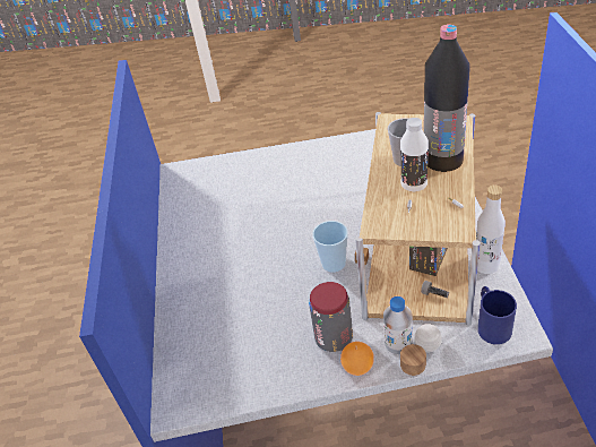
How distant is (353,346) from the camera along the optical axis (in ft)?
4.254

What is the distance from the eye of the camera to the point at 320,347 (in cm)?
137.0

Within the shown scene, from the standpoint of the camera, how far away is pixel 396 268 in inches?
58.68

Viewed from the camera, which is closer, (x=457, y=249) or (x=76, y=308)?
(x=457, y=249)

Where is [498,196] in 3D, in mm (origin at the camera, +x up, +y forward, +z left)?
(56, 1322, -416)

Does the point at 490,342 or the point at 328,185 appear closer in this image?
the point at 490,342

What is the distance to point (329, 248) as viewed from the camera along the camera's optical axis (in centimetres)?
145.8

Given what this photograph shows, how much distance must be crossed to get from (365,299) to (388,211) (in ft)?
0.662

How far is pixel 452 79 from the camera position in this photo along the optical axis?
1.210 m

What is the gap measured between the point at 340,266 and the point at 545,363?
108.0 centimetres

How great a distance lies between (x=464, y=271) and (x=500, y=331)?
0.661 ft

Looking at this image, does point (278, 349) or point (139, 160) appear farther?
point (139, 160)

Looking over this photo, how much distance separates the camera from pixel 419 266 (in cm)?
146.1

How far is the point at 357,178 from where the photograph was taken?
1764 mm

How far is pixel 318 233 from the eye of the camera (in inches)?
59.43

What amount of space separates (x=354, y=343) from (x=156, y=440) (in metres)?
0.424

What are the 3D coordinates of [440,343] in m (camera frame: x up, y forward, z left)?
(-0.245, 1.313, -0.290)
